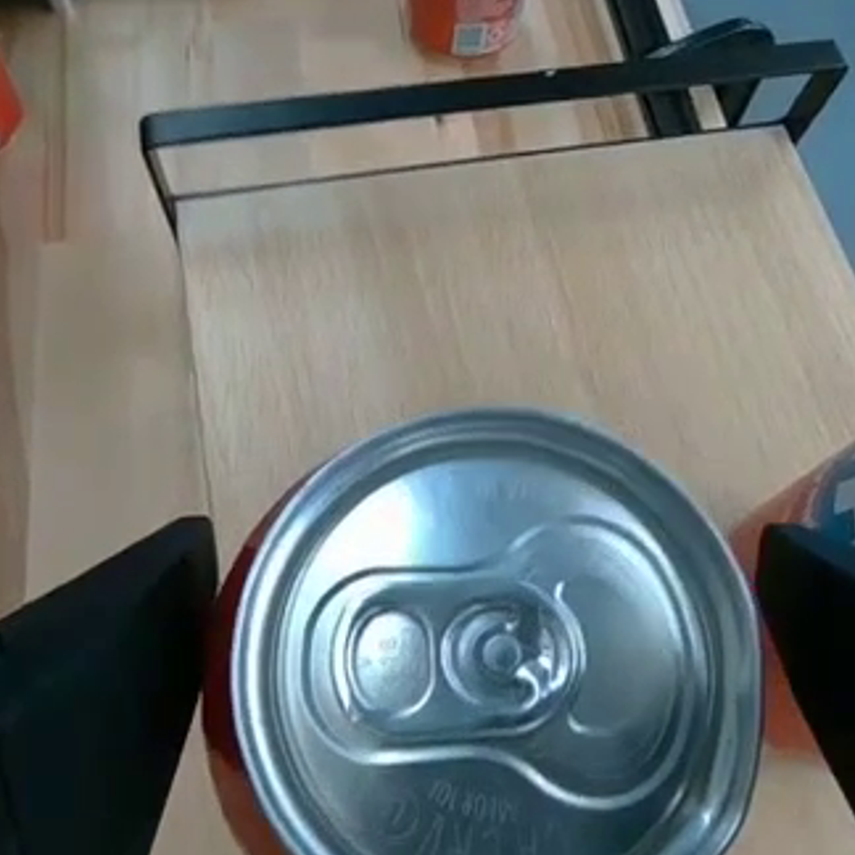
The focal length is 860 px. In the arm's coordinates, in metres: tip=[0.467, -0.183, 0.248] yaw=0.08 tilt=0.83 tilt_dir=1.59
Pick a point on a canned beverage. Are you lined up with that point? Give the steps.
Canned beverage: pixel (486, 661)
Where the gripper would land if lowered straight down: (508, 551)
Gap right in the picture ≈ -0.006 m
Gap up in the picture ≈ -0.018 m
Picture right, in the arm's axes = (cos(yaw), sin(yaw)) = (cos(0.08), sin(0.08)) = (0.997, 0.080)
Picture up, in the arm's axes = (-sin(yaw), cos(yaw)) = (-0.080, 0.997)
Move = gap right · picture right + gap up · picture up = -0.006 · (0.997, 0.080) + (-0.018) · (-0.080, 0.997) = (-0.005, -0.018) m
New position = tip + move = (0.467, -0.183) + (-0.005, -0.018) = (0.462, -0.201) m
Length of the move = √((-0.005)² + (-0.018)²) = 0.019 m
Lined up (within 0.02 m)? 0.019 < 0.02, so yes
